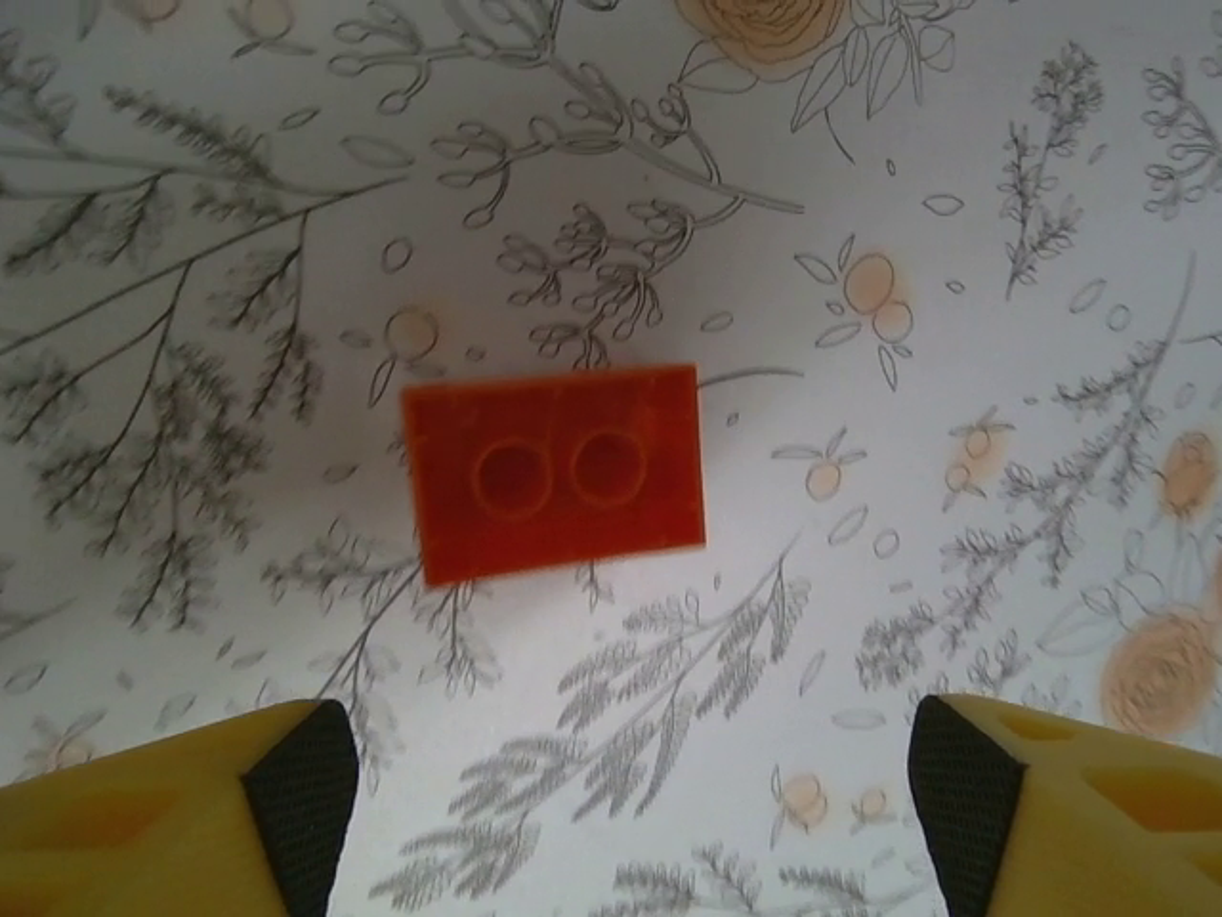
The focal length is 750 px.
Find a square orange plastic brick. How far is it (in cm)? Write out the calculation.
Position in the image: (554, 469)
Opposite edges: (413, 488), (699, 454)
Span in pixels = √((699 − 413)² + (488 − 454)²) = 288 px
Physical span ≈ 4.7 cm
Distance from the camera = focal length × physical span ÷ span in pixels = 750 × 4.7 ÷ 288 = 12.2 cm
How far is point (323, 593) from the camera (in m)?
0.135
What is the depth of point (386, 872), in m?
0.146
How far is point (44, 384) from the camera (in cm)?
11.9
